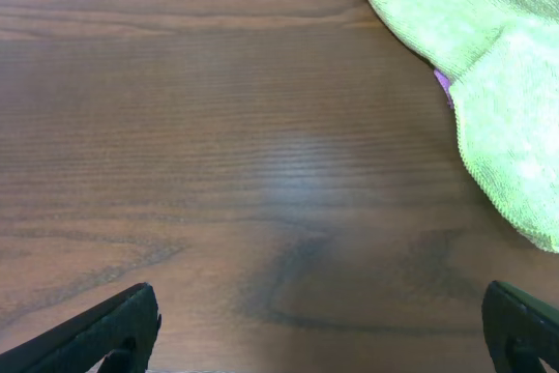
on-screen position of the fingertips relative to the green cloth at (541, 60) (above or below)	below
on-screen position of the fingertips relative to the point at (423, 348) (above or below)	above
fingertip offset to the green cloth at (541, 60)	14.3 cm right, 5.5 cm up, 15.4 cm forward
